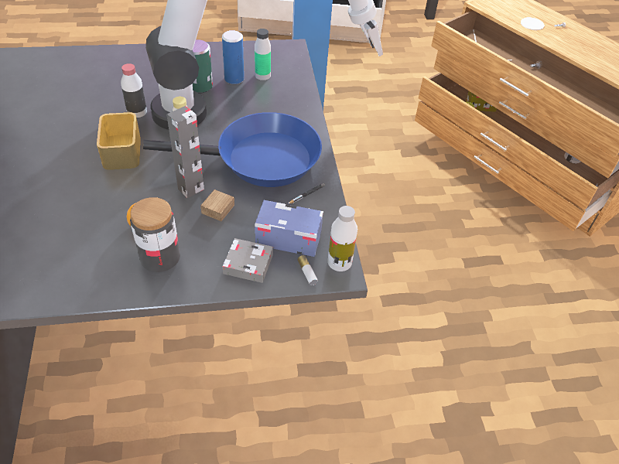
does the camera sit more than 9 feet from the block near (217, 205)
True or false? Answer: False.
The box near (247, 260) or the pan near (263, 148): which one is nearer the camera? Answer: The box.
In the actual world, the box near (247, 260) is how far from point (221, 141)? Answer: 1 foot.
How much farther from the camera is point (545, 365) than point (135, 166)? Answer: 2 feet.
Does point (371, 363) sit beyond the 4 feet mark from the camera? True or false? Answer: True.
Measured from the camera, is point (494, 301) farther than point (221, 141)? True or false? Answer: True.
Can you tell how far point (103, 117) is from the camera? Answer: 5 feet.
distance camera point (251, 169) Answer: 5 feet.
